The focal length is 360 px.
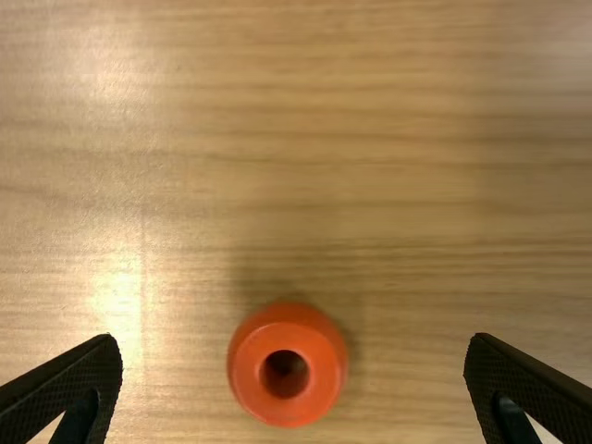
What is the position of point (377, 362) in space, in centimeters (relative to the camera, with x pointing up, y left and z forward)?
(-5.4, -3.4, 14.0)

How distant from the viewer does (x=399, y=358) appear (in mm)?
140

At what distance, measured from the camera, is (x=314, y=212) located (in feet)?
0.45

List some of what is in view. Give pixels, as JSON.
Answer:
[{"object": "orange ring", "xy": [284, 407]}]

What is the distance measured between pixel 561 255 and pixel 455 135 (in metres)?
0.06

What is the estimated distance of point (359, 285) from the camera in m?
0.14

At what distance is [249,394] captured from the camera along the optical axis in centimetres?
12.1

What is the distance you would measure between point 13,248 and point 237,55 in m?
0.12

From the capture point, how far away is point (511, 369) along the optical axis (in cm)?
7.5

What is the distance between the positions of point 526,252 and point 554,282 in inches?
0.63

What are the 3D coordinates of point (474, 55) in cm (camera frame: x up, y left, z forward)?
(6.3, -6.9, 13.4)

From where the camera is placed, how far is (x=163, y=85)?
13.8cm

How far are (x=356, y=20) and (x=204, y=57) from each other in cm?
5.9

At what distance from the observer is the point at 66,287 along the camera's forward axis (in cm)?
14.3

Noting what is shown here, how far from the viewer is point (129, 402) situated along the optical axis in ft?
0.47
